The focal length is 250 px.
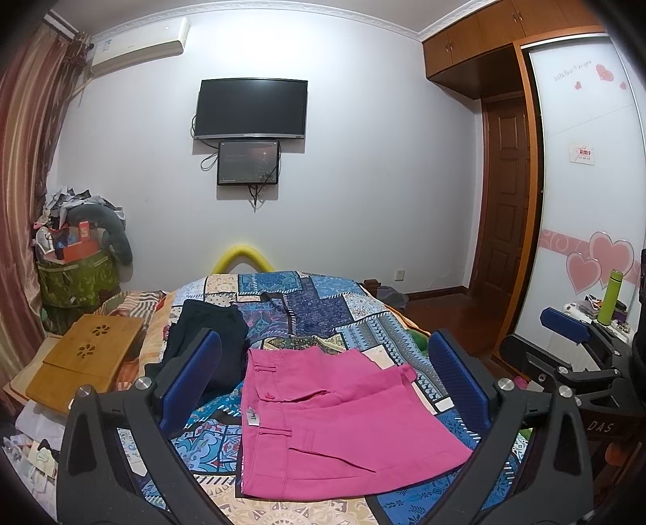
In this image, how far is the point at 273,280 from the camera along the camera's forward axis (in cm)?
100.5

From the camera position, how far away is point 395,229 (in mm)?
1939

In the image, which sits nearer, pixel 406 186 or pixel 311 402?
pixel 311 402

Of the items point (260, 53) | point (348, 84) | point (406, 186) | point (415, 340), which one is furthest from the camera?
point (406, 186)

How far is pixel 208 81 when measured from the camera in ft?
3.918

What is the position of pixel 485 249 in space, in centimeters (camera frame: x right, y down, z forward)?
(154.4, -10.3, 202.3)

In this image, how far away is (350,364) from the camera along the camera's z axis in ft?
1.936

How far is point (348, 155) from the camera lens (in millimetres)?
1671

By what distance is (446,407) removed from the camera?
1.210 feet

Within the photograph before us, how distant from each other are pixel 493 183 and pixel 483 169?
0.661 ft

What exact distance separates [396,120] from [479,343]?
1818 millimetres

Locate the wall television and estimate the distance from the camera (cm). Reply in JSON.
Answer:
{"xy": [252, 109], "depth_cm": 134.3}

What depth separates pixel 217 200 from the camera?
1.517 m

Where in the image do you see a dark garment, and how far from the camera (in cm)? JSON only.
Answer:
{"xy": [231, 343], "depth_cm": 53.9}

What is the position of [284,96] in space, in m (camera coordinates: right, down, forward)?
(-0.260, -1.082, 1.374)

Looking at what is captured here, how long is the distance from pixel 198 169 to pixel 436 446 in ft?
5.802

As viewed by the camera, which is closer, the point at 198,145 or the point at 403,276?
the point at 198,145

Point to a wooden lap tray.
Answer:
[84,359]

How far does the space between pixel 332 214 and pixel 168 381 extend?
1.737 m

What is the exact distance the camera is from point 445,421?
0.329 metres

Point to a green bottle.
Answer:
[609, 297]
